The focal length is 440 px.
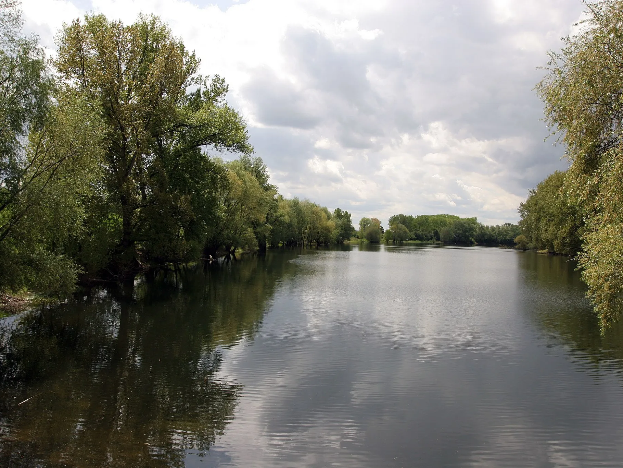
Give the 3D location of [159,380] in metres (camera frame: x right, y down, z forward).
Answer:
(-3.62, 3.47, 10.21)

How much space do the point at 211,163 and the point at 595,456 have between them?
2483cm

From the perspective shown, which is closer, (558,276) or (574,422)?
(574,422)

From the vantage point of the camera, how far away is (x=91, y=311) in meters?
17.6

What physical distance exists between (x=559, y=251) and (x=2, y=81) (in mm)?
62569

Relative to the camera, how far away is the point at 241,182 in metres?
47.4

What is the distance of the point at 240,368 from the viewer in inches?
452

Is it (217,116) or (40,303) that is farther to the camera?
(217,116)

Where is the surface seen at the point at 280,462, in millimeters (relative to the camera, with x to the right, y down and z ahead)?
(-503, 3689, 7051)

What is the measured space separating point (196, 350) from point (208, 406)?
4154mm

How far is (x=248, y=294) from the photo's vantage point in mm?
24046

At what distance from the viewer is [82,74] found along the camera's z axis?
2417 centimetres

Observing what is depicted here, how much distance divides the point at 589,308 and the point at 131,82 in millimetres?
26510

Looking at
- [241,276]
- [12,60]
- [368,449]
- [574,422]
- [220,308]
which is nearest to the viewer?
[368,449]

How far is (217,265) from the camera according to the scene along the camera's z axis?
137 ft

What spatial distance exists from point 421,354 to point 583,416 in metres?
4.81

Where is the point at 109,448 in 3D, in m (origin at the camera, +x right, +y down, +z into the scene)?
(-3.26, 3.45, 6.92)

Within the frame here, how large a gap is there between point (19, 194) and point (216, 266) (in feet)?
92.7

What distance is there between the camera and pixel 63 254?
19.5 meters

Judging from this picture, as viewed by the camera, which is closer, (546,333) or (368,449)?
(368,449)

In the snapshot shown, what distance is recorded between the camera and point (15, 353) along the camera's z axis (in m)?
11.5

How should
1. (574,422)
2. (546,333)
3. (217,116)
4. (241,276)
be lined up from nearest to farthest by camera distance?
(574,422), (546,333), (217,116), (241,276)

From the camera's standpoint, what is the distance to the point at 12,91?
1277 centimetres
